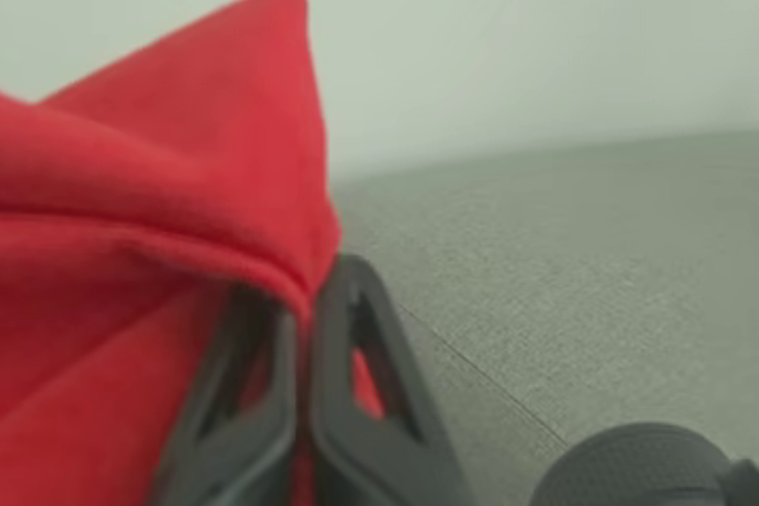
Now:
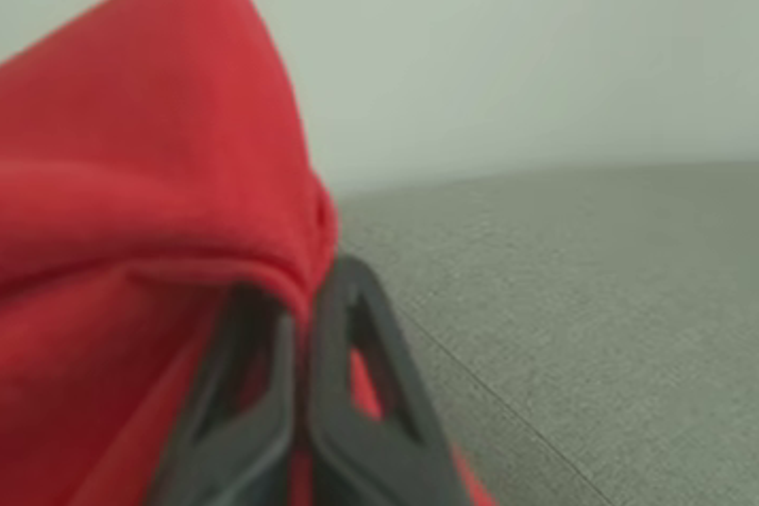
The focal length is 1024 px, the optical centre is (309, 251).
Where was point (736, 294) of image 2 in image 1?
[707, 259]
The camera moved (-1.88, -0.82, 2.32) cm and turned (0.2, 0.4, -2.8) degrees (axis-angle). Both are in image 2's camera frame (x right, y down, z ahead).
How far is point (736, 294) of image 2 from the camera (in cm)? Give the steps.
In image 1: (707, 259)
Lens distortion: small
Corrected for the turn = (707, 259) rotated by (-0.2, -0.4, 2.8) degrees = (698, 282)
Parallax in x = 698 - 736 = -38 px
Pixels from centre = 698 - 309 = 389 px
Depth = (focal length * move right - pixels from centre * move ahead) / parallax = (1024 * (-1.88) - 389 * 2.32) / (-38) = (-1925.12 - 902.48) / (-38) = -2827.6 / (-38) = 74.4 cm
